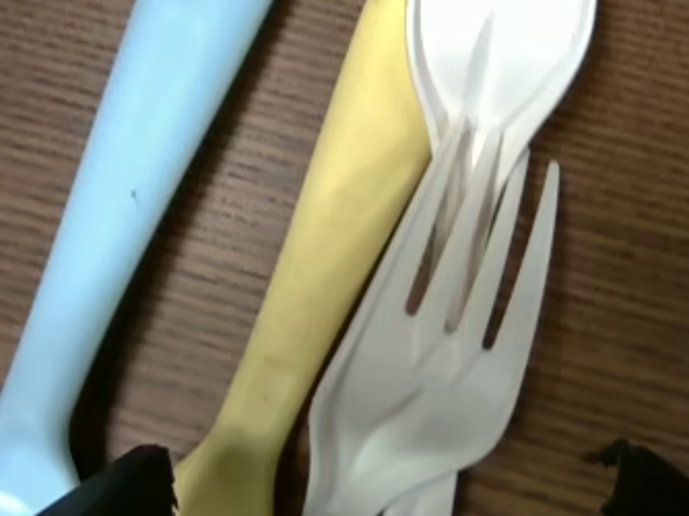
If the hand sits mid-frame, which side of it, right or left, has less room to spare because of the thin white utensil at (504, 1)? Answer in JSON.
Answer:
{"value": "right"}
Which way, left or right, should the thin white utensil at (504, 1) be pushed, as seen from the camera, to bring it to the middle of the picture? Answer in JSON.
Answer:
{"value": "left"}
